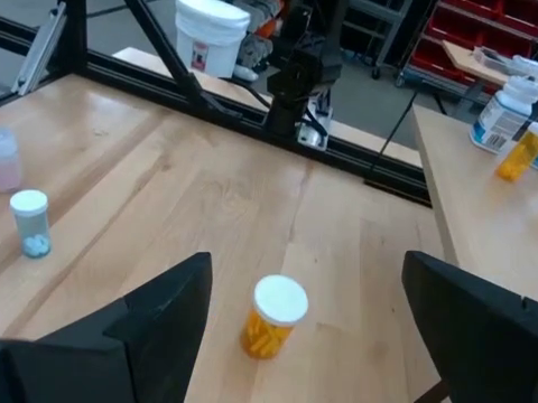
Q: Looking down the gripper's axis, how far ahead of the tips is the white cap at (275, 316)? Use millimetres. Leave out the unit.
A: 132
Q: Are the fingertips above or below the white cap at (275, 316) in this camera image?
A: above
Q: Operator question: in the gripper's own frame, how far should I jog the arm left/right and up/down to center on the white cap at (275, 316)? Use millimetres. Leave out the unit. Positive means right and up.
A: (-8, -122)
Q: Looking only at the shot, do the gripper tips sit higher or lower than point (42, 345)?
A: higher
